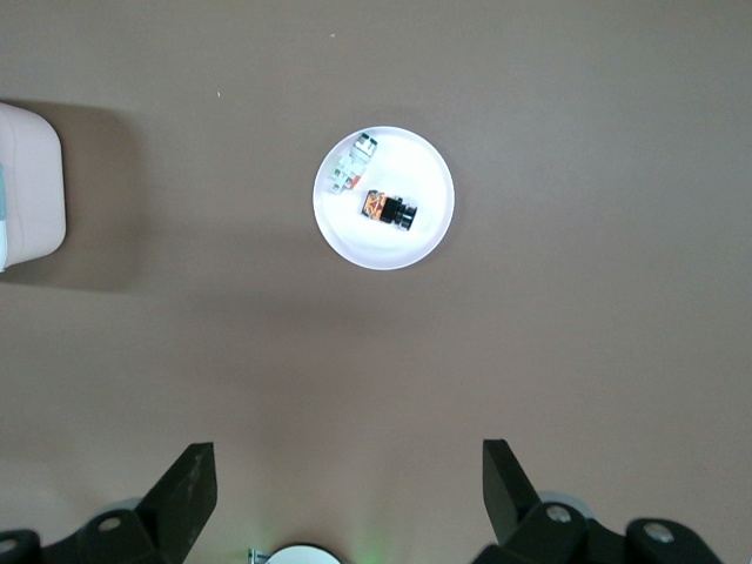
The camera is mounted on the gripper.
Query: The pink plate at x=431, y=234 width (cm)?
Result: around 18.5 centimeters
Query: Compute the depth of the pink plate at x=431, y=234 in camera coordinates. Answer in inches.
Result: around 23.9 inches
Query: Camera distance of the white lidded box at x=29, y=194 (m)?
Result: around 0.553 meters
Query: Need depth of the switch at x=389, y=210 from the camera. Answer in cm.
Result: around 58.4 centimeters
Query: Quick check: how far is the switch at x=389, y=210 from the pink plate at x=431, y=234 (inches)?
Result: around 2.7 inches
